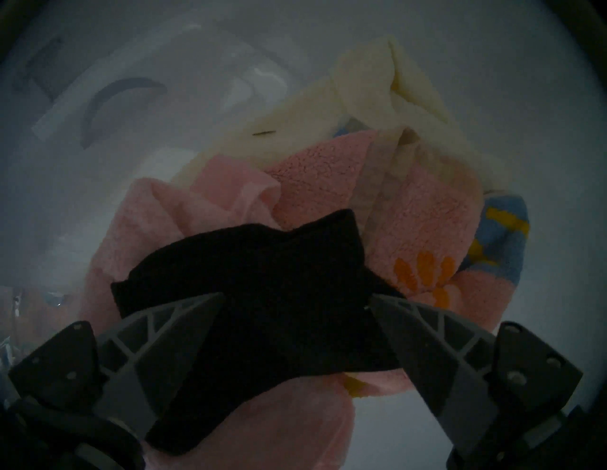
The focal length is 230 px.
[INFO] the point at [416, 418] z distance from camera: 6.8 inches
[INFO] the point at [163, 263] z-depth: 4.6 inches
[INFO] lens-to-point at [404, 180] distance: 6.2 inches
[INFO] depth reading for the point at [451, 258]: 6.2 inches
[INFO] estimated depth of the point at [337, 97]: 8.0 inches
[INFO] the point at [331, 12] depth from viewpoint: 14.7 inches
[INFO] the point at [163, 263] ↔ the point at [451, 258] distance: 7.3 inches
